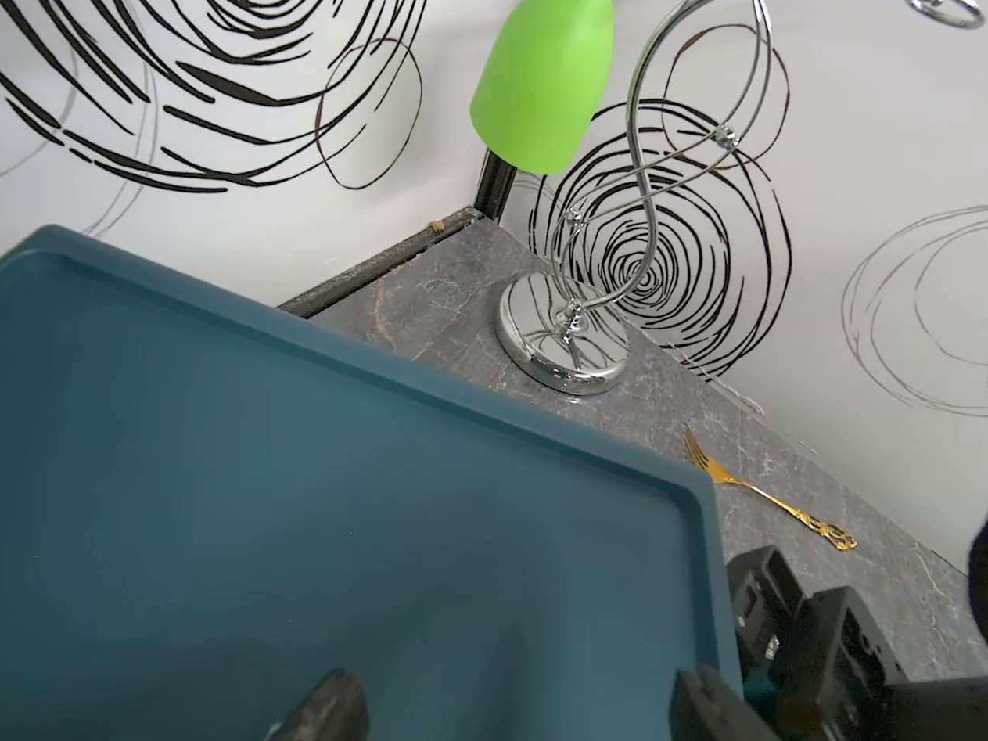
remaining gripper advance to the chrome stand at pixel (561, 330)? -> 0.433 m
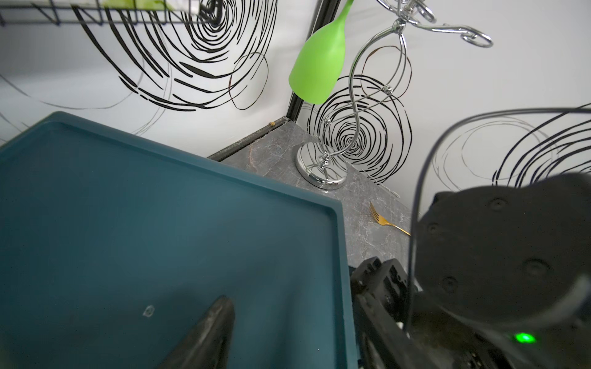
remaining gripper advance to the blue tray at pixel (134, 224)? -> 0.030 m
